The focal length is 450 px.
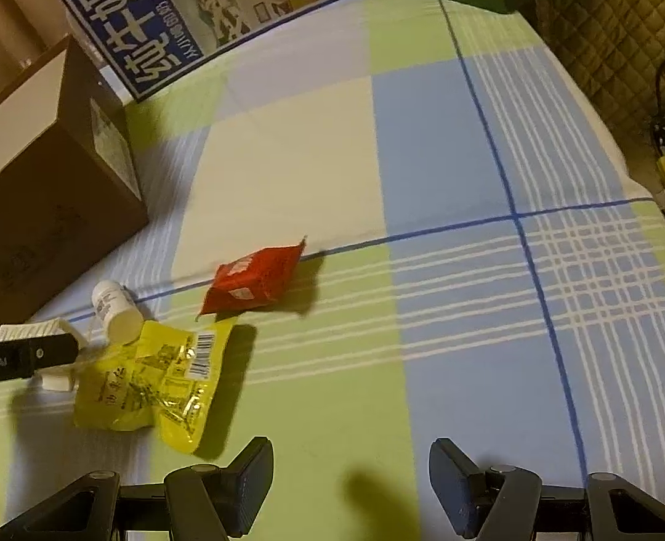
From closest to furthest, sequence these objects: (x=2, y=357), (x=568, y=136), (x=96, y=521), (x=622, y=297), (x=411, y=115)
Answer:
(x=96, y=521) → (x=2, y=357) → (x=622, y=297) → (x=568, y=136) → (x=411, y=115)

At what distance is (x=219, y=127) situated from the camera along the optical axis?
38.3cm

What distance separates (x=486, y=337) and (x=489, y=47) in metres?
0.265

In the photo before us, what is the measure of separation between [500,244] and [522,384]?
80mm

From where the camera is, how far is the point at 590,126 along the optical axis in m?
0.270

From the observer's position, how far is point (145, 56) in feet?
1.428

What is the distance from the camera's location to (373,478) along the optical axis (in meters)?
0.194

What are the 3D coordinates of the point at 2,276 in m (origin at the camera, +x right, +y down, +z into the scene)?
(-0.259, -0.005, 0.294)

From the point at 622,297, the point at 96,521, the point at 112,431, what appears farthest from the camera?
the point at 112,431

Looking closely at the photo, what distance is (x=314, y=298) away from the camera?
0.258 metres

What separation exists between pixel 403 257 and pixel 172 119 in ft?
0.969

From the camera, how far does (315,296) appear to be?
0.849 ft

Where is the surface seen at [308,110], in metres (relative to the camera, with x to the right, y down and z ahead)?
(-0.020, -0.129, 0.356)

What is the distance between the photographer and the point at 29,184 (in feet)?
0.861

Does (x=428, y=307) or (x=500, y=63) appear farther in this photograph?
(x=500, y=63)

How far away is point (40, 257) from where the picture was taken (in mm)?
306

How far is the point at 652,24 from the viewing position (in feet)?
1.500

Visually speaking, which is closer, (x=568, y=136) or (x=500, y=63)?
(x=568, y=136)

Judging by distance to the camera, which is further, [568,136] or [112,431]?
[568,136]

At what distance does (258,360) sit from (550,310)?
0.156 m

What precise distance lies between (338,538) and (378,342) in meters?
0.099

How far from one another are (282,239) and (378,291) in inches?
3.00

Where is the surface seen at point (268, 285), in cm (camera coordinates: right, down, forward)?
(-3.4, 0.8, 24.2)
